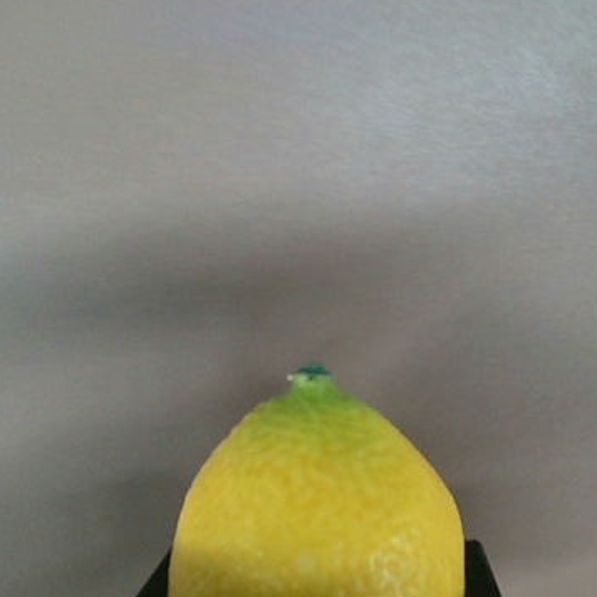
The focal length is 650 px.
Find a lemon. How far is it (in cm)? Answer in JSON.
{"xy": [316, 574], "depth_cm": 10.6}
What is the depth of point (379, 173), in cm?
17.5
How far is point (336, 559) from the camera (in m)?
0.107
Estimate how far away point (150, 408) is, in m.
0.189
